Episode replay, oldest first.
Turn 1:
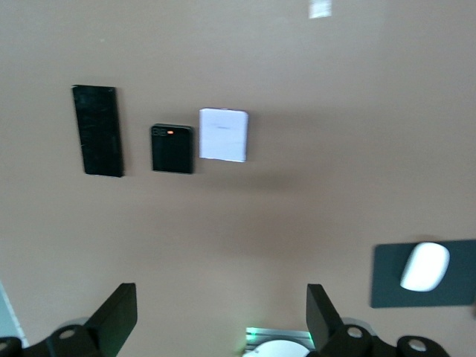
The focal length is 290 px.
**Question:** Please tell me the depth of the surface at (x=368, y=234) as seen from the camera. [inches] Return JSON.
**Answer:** {"answer_in": 21.2}

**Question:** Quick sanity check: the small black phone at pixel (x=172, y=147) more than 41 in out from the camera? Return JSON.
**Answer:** {"answer": false}

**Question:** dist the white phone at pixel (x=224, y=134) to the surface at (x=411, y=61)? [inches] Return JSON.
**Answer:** {"answer_in": 11.8}

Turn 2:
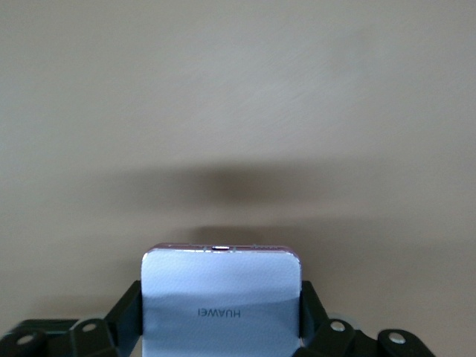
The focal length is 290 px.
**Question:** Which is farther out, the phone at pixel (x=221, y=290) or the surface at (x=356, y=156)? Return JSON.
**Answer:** {"answer": "surface at (x=356, y=156)"}

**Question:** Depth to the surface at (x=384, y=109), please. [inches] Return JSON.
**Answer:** {"answer_in": 7.3}

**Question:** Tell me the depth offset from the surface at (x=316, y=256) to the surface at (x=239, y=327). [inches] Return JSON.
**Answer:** {"answer_in": -2.9}

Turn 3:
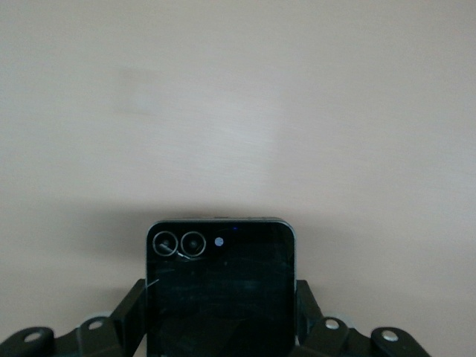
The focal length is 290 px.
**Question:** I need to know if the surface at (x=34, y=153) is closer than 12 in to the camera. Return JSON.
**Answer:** {"answer": true}

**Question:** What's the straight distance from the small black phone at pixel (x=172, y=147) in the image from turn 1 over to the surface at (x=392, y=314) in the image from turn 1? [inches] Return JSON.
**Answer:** {"answer_in": 22.6}

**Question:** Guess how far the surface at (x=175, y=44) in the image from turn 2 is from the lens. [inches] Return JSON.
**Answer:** {"answer_in": 7.2}

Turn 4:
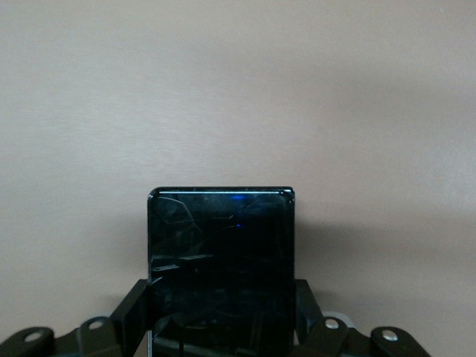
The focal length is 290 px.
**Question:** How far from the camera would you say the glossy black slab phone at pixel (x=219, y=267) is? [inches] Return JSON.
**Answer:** {"answer_in": 5.3}

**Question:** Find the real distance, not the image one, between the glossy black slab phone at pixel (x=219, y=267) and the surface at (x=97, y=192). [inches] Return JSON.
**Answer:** {"answer_in": 3.4}

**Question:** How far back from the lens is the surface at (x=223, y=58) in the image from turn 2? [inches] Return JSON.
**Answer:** {"answer_in": 7.2}

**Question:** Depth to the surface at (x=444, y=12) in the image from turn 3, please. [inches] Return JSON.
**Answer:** {"answer_in": 7.5}

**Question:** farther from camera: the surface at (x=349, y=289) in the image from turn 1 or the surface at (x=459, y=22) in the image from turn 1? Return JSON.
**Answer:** {"answer": "surface at (x=349, y=289) in the image from turn 1"}

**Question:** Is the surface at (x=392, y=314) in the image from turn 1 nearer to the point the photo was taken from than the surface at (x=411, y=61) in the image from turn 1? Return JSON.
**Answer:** {"answer": false}

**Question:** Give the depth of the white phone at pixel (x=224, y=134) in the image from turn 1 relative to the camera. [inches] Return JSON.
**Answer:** {"answer_in": 18.7}

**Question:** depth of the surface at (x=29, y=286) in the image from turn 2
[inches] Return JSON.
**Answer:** {"answer_in": 8.4}

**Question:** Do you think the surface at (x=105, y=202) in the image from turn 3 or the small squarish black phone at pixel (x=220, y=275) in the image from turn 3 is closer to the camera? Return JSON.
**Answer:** {"answer": "small squarish black phone at pixel (x=220, y=275) in the image from turn 3"}

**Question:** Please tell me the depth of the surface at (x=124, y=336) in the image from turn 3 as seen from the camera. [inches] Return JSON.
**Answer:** {"answer_in": 4.6}

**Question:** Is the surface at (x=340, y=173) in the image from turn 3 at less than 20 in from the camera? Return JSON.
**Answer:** {"answer": true}

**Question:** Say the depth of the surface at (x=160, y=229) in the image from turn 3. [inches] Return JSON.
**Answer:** {"answer_in": 5.2}

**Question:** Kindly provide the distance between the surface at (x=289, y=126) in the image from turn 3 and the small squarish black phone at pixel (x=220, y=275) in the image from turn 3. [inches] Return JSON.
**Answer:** {"answer_in": 4.1}

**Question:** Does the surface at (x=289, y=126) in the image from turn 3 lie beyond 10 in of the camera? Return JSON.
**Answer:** {"answer": false}

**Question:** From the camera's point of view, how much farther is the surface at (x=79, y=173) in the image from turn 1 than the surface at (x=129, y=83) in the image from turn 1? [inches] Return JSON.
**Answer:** {"answer_in": 2.9}

